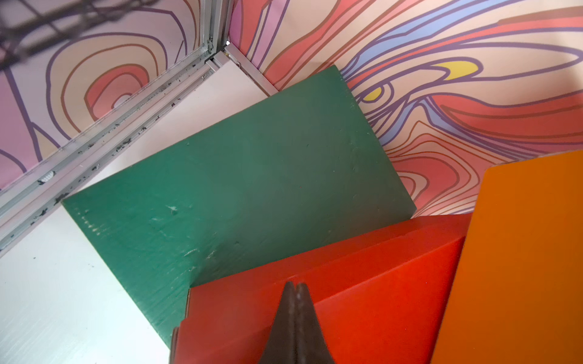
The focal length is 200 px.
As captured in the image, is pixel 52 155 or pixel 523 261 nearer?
pixel 523 261

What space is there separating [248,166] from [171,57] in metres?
0.27

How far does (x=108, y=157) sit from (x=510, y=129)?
538 mm

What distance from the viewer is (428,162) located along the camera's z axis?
35.5 cm

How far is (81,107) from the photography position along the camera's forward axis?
269 mm

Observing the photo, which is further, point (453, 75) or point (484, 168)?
point (484, 168)

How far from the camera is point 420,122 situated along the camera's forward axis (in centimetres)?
31.3

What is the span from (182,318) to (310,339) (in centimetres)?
16.3

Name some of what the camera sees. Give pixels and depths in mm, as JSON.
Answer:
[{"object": "green shoebox", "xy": [240, 188], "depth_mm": 214}]

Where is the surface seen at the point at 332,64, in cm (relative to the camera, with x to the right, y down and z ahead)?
(6.3, -16.8, 31.9)

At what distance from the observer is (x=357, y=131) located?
0.30m

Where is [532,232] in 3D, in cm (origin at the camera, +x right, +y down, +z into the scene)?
(14.2, 3.0, 12.0)

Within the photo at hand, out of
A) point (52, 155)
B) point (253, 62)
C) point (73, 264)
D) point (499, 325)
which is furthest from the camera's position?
point (253, 62)

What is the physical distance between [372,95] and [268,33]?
0.20 metres

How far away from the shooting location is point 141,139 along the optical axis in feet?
0.94

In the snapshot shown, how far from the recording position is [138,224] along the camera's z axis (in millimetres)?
172

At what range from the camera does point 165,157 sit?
0.622 ft

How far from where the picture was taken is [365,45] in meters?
0.28
